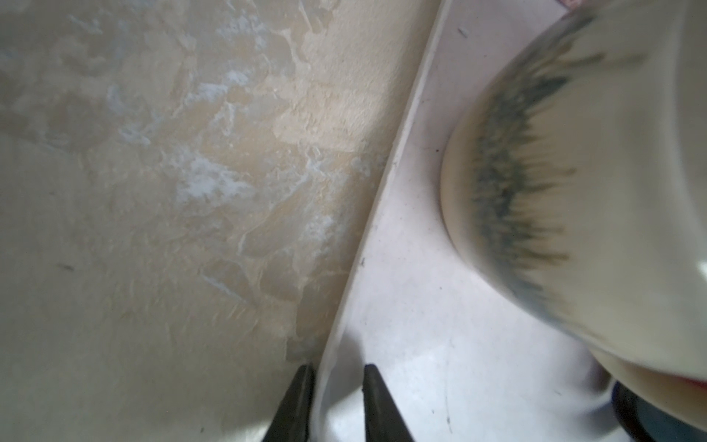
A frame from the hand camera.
[request] Depth comparison between the surface at 383,45 and the surface at 536,101: which is farther?
[reply] surface at 383,45
[request] Could you estimate how far the cream round mug at 593,192 is from the camera? Measure in inches.
[reply] 2.0
[request] What is the true 3D distance from the surface at 197,220 to the cream round mug at 593,192? Measure in inches.
[reply] 4.4
[request] Find the depth of the surface at 405,262. Measure in inches.
[reply] 4.1
